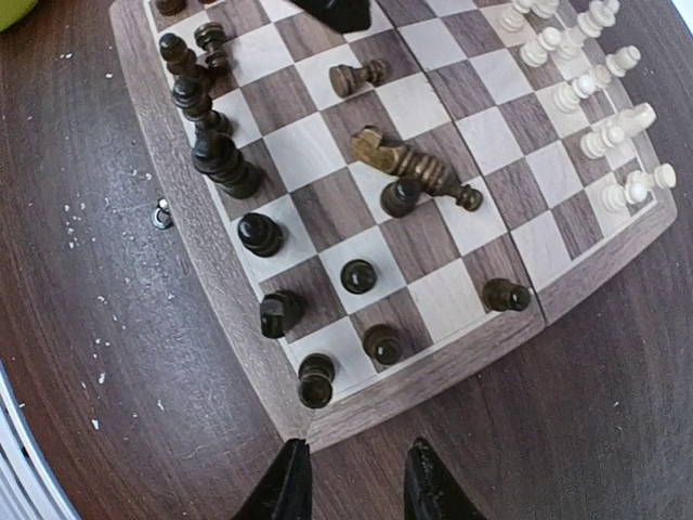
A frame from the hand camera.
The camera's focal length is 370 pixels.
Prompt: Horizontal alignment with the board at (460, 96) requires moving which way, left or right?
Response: Right.

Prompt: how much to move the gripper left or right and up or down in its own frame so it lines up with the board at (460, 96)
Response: Right 5.4 centimetres; up 9.3 centimetres.

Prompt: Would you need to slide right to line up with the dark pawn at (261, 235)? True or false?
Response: False.

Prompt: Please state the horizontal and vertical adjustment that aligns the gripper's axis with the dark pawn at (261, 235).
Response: Left 3.3 centimetres; up 4.4 centimetres.

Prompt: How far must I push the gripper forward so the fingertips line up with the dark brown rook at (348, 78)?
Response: 11.1 centimetres.

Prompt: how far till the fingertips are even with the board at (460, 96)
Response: 12.8 centimetres.

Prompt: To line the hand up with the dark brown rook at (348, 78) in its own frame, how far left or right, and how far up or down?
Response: Left 0.4 centimetres; up 9.9 centimetres.

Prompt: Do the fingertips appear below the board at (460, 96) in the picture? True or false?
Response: True.

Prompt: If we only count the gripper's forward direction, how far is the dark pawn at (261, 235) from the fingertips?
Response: 5.4 centimetres.

